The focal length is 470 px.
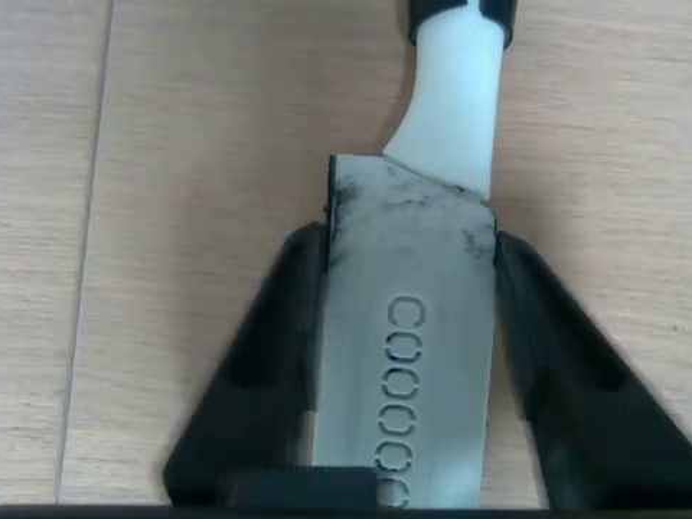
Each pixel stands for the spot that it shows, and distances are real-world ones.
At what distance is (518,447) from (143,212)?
0.411 ft

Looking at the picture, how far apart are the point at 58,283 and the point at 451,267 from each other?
0.11 meters

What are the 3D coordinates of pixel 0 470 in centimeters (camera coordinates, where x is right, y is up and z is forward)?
(-9.3, -5.7, 13.2)

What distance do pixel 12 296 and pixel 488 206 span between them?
0.14m

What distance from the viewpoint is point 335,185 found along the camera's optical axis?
129 millimetres

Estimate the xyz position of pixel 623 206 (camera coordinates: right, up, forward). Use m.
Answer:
(0.084, 0.016, 0.137)

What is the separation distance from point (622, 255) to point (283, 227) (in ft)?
0.33

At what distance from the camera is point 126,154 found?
14.0 cm

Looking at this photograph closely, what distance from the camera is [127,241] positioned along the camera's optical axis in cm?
13.8

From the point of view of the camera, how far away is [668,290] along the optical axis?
0.14 metres

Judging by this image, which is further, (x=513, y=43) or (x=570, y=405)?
(x=513, y=43)

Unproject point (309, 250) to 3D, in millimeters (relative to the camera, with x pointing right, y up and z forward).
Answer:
(-9, 2, 120)

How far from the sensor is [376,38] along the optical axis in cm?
14.3

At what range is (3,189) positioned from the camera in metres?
0.14

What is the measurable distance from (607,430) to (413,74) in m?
0.11

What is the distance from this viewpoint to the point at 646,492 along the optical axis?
6.4 cm

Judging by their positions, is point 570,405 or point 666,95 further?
point 666,95

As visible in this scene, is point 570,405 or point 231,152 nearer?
point 570,405

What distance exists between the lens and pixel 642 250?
13.6 centimetres

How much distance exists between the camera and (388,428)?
12.1cm
